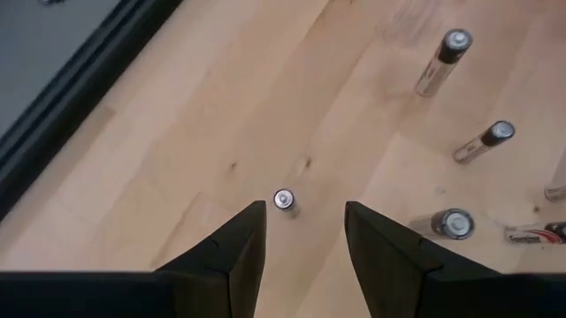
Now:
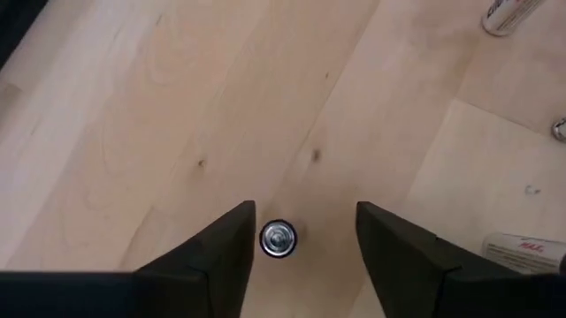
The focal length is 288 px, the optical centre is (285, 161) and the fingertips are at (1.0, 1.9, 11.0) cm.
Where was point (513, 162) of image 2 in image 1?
[429, 173]
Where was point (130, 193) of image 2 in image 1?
[184, 183]
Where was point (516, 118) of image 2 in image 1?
[432, 147]
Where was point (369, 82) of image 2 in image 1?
[344, 119]
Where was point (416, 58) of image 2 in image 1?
[374, 106]
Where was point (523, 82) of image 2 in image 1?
[438, 125]
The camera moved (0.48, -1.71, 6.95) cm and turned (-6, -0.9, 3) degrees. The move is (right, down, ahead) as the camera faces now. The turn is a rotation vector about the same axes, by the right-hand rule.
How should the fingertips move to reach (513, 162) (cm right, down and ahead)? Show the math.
In image 1: (429, 173)
Lens distortion: small
Corrected for the turn = (429, 173) rotated by (6, 0.9, -3) degrees = (435, 135)
Parallax in x = 435 - 513 = -78 px
Pixels from centre = 435 - 285 = 150 px
Depth = (focal length × move right - pixels from centre × move ahead) / parallax = (288 × 0.48 - 150 × 6.95) / (-78) = (138.24 - 1042.5) / (-78) = -904.26 / (-78) = 11.6 cm
Right of the camera = (x - centre x) × depth / focal length = (513 - 285) × 11.6 / 288 = 9.2 cm
Down from the camera = (y - centre y) × depth / focal length = (162 - 161) × 11.6 / 288 = 0.0 cm
Offset = (right, down, depth) - fingertips = (9.2, 0.0, 11.6) - (1.0, 1.9, 11.0) = (8.2, -1.9, 0.6) cm
Between the fingers? no
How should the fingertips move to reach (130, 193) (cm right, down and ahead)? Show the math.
In image 1: (184, 183)
Lens distortion: small
Corrected for the turn = (184, 183) rotated by (6, 0.9, -3) degrees = (190, 158)
Parallax in x = 190 - 130 = 60 px
Pixels from centre = 190 - 285 = -95 px
Depth = (focal length × move right - pixels from centre × move ahead) / parallax = (288 × 0.48 - (-95) × 6.95) / 60 = (138.24 - (-660.25)) / 60 = 798.49 / 60 = 13.3 cm
Right of the camera = (x - centre x) × depth / focal length = (130 - 285) × 13.3 / 288 = -7.2 cm
Down from the camera = (y - centre y) × depth / focal length = (193 - 161) × 13.3 / 288 = 1.5 cm
Offset = (right, down, depth) - fingertips = (-7.2, 1.5, 13.3) - (1.0, 1.9, 11.0) = (-8.2, -0.4, 2.3) cm
Between the fingers? no
